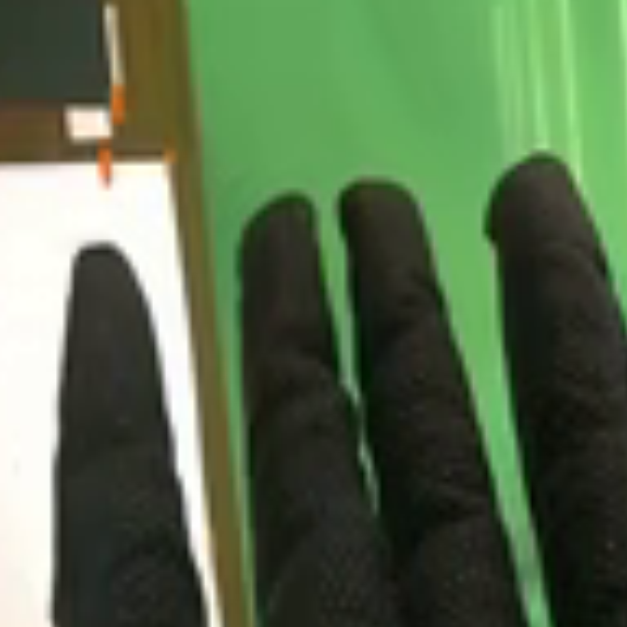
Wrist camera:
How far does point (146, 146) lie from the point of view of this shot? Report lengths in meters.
0.485 meters
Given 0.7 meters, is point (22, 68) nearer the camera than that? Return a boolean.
true
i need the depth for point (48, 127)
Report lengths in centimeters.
36.4 centimeters
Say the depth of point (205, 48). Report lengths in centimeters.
129.8 centimeters
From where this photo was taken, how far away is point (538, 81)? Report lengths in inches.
51.5 inches
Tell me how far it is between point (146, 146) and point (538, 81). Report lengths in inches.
39.0 inches
